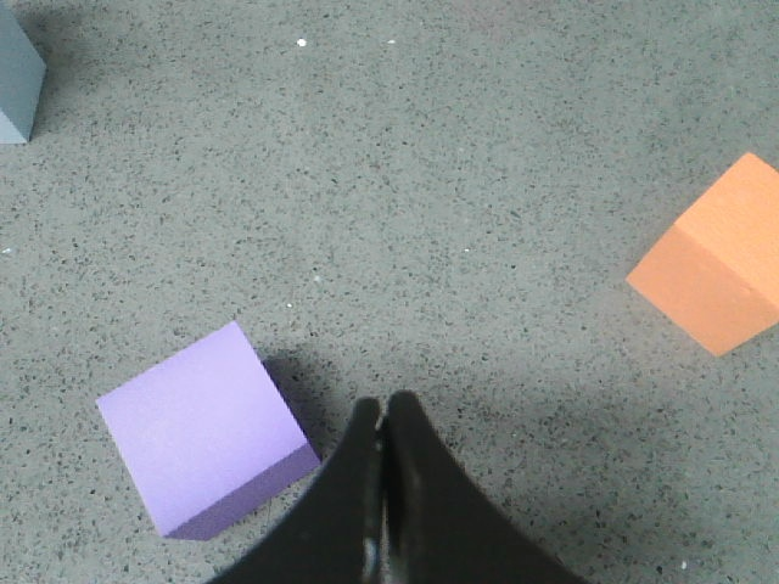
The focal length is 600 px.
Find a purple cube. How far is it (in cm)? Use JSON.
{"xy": [205, 428], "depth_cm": 23.1}
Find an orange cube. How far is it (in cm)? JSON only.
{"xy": [715, 275], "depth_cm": 27.2}
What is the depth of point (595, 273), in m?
0.328
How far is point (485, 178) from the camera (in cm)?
35.1
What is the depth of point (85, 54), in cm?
38.3
